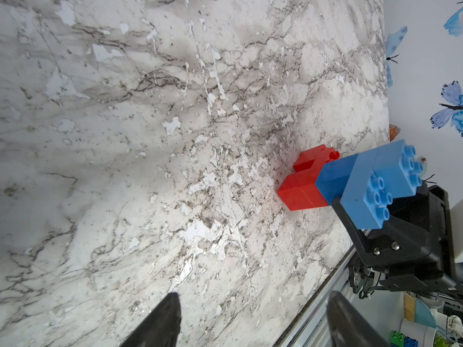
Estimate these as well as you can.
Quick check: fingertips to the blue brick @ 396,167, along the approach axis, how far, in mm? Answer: 76 millimetres
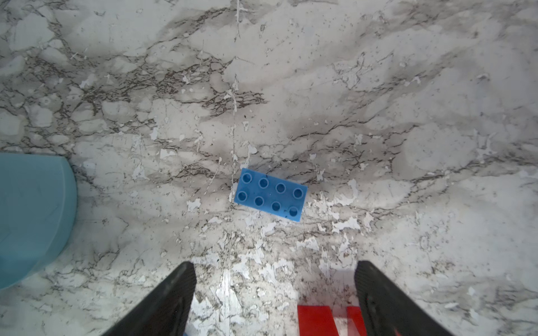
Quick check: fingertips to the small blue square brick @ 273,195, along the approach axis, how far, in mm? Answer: 83 millimetres
